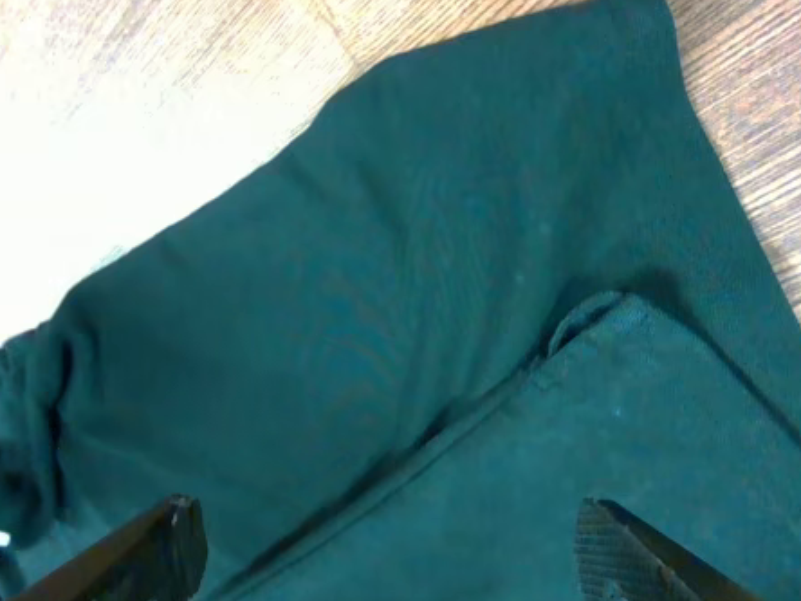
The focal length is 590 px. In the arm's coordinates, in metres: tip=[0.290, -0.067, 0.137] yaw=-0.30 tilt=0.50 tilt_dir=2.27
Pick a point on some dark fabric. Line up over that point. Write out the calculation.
Dark fabric: at (264, 374)
Where the gripper would land: (545, 351)
Gap right in the picture ≈ -0.140 m
Gap up in the picture ≈ -0.030 m
Picture right, in the arm's axes = (cos(yaw), sin(yaw)) = (cos(-0.30), sin(-0.30)) = (0.955, -0.296)
Picture up, in the arm's axes = (-sin(yaw), cos(yaw)) = (0.296, 0.955)
Move = gap right × picture right + gap up × picture up = -0.140 × (0.955, -0.296) + (-0.030) × (0.296, 0.955) = (-0.143, 0.013) m
Target = tip + move = (0.290, -0.067) + (-0.143, 0.013) = (0.147, -0.054) m
Distance to move = √((-0.143)² + 0.013²) = 0.144 m
Lined up to begin with (within 0.02 m)? 0.144 ≥ 0.02, so no
